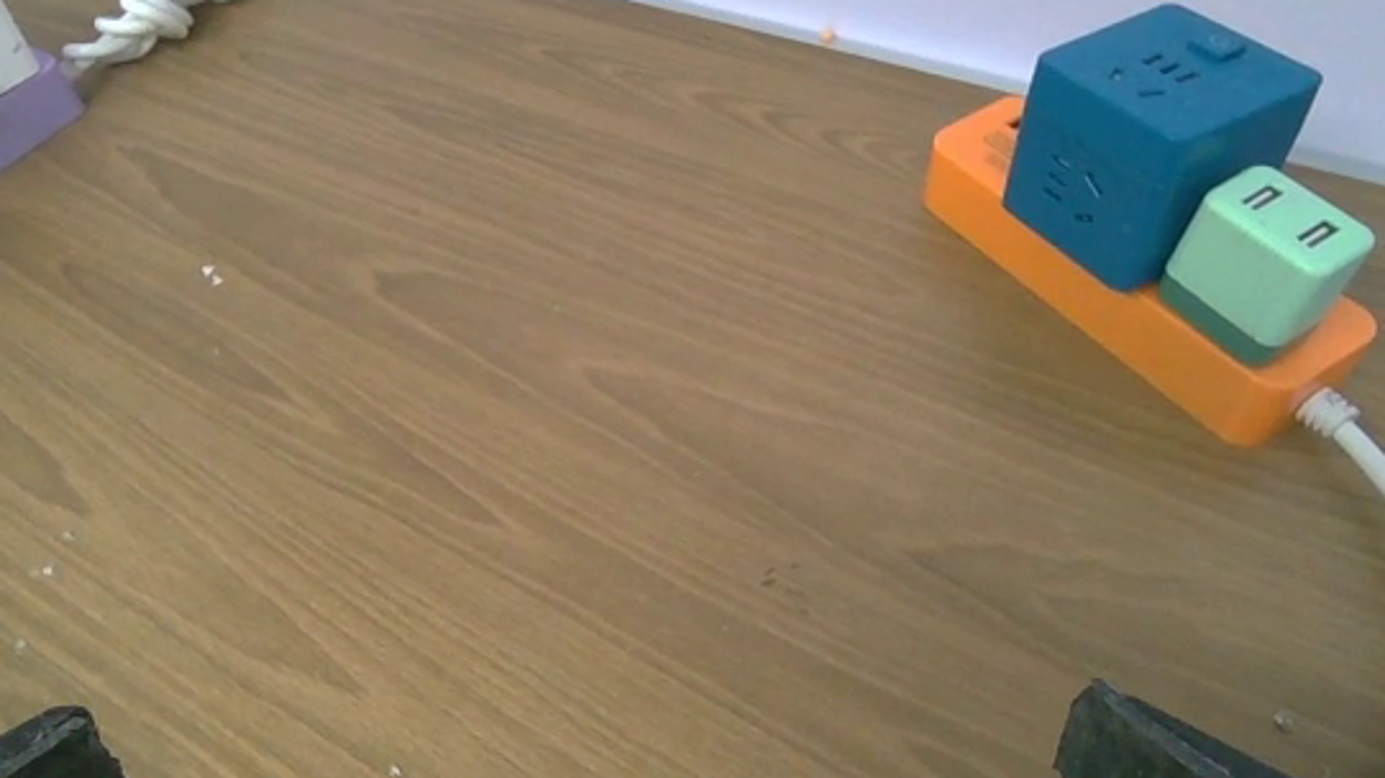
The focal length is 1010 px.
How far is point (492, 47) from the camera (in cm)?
52.6
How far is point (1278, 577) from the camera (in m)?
0.294
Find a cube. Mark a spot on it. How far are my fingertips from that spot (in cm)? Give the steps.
Where the fingertips would meet: at (595, 760), depth ~ 9.6 cm
Cube: at (1163, 103), depth ~ 29.1 cm
Ahead = object depth - fingertip depth = 29.1 - 9.6 = 19.5 cm
Right of the fingertips ~ 16.7 cm
Down from the fingertips ~ -12.4 cm
Total distance = sqrt(ahead**2 + right**2 + down**2) = sqrt(19.5**2 + 16.7**2 + (-12.4)**2) = 28.5 cm
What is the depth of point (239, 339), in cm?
41.5
